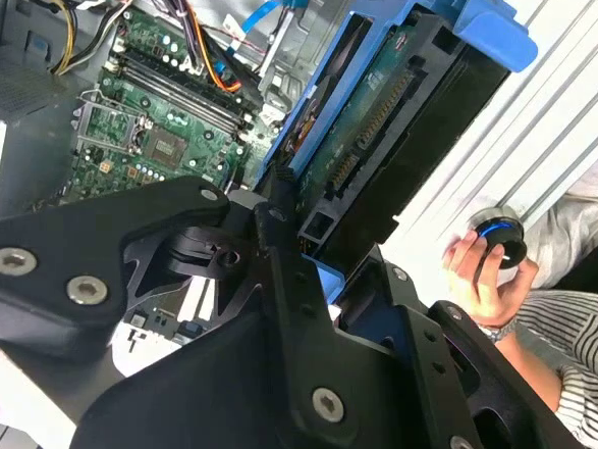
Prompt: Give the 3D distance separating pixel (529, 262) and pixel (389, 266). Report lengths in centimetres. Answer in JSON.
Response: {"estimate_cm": 45.8}

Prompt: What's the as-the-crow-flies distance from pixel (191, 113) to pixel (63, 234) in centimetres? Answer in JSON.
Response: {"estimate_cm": 38.9}

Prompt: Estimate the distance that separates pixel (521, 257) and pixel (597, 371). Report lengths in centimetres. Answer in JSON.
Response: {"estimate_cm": 38.0}

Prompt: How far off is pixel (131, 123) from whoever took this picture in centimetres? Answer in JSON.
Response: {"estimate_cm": 44.0}

